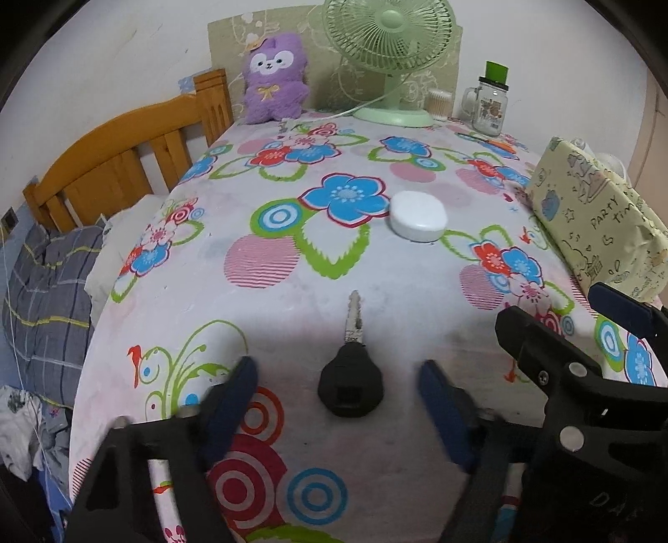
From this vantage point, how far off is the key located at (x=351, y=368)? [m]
0.121 m
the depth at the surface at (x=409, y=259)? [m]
0.175 m
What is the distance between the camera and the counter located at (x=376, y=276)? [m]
0.165 m
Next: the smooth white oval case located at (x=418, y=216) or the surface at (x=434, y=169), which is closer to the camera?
the smooth white oval case located at (x=418, y=216)
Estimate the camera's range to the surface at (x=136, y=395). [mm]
109 mm
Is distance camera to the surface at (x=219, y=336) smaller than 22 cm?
yes
